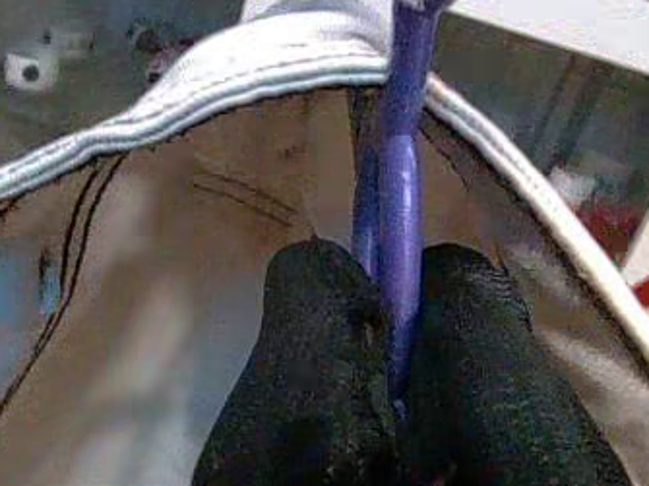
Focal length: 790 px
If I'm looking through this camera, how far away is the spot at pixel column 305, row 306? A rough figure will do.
8 cm.
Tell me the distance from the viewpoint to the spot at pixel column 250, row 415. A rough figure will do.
7 cm.
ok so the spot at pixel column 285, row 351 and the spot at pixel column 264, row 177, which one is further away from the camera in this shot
The spot at pixel column 264, row 177.
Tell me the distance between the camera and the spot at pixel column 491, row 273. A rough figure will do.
8 cm.
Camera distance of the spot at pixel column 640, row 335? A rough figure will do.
8 cm.
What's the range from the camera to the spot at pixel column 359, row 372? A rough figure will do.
7 cm.
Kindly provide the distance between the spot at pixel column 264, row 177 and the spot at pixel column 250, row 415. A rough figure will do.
8 cm.
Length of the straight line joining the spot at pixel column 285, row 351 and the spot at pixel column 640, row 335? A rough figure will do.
4 cm.
